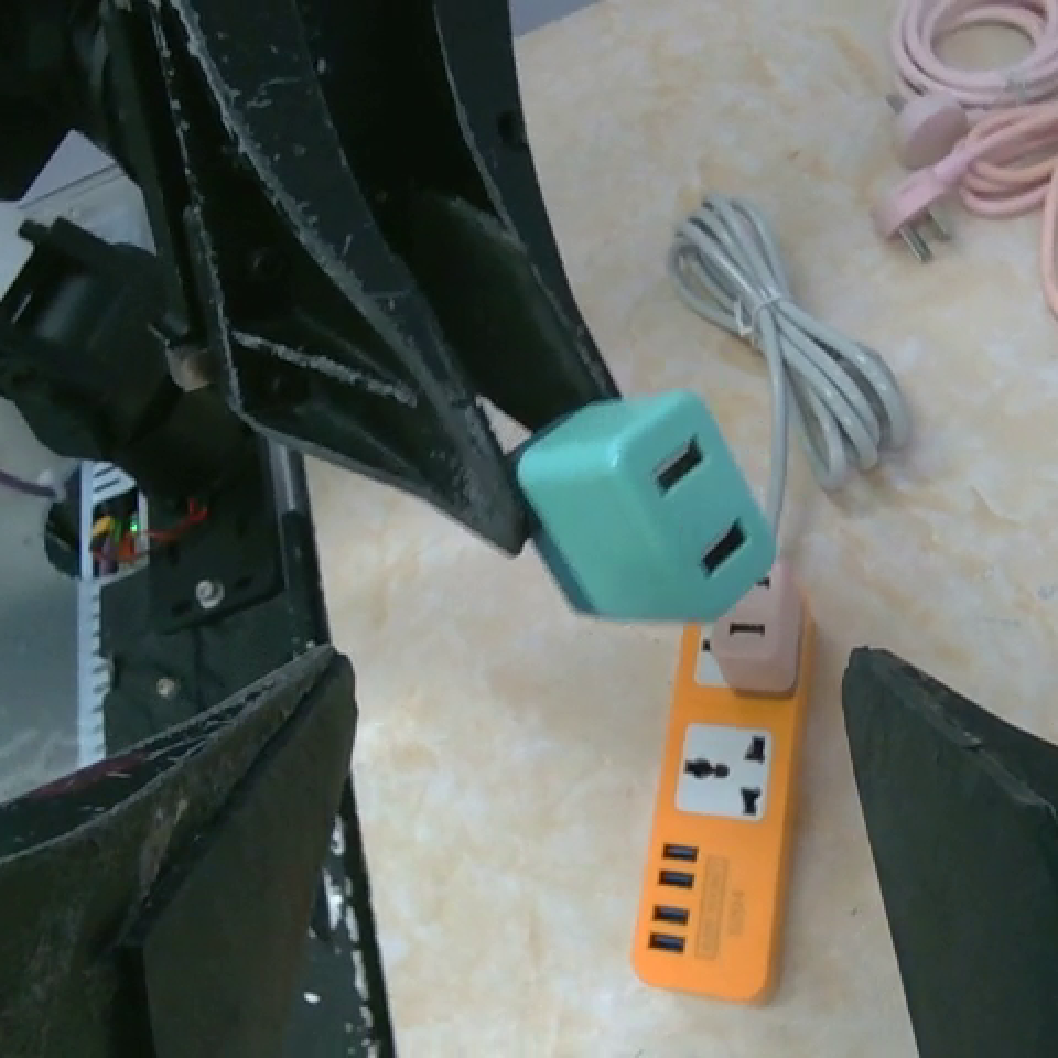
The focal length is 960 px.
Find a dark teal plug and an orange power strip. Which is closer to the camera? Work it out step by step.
Dark teal plug: pixel (653, 541), depth ≈ 16.8 cm
Orange power strip: pixel (710, 909), depth ≈ 33.6 cm
Compare the depths: 16.8 < 33.6
Closer: dark teal plug
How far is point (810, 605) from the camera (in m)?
0.411
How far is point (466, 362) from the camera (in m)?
0.231
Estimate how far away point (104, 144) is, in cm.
22.8
